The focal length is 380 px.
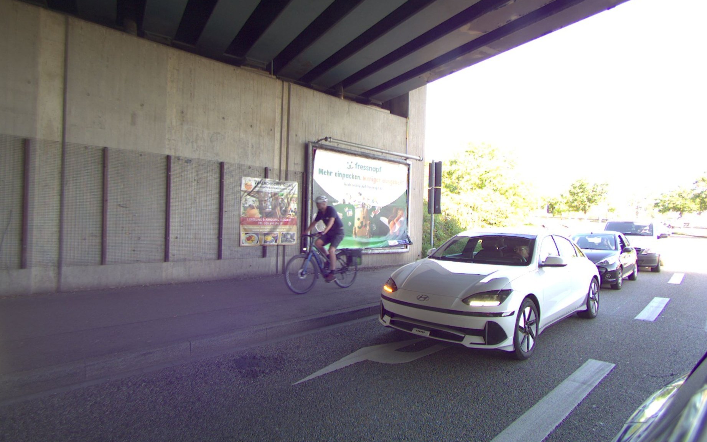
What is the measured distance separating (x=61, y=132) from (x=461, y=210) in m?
47.1

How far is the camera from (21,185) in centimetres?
588

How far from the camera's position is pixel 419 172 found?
1233 centimetres

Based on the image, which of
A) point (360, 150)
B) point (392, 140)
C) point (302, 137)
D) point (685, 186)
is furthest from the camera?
point (685, 186)

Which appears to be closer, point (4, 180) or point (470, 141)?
point (4, 180)

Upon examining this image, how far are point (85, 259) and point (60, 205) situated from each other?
951 millimetres

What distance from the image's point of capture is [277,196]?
8889 millimetres

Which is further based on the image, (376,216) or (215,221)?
(376,216)

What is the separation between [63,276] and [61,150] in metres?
2.02

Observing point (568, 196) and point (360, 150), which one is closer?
point (360, 150)

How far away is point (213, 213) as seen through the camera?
793 cm

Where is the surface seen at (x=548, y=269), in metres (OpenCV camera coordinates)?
(2.53, 0.60, 5.00)

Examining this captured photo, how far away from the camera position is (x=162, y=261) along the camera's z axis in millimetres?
7292

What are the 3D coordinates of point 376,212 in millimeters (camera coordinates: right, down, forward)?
(662, -227, 10951)

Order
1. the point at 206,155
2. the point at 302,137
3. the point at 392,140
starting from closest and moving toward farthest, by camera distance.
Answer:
the point at 206,155 < the point at 302,137 < the point at 392,140

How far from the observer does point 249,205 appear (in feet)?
27.7

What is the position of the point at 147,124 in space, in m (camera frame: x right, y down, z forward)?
(-3.87, -1.74, 7.05)

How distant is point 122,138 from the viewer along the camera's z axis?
6.80 meters

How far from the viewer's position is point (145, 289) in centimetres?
671

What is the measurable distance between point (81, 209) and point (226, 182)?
262 cm

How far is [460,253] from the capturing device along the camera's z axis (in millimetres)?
5576

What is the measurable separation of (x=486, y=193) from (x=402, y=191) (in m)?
41.7

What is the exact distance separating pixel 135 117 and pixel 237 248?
3.16 m
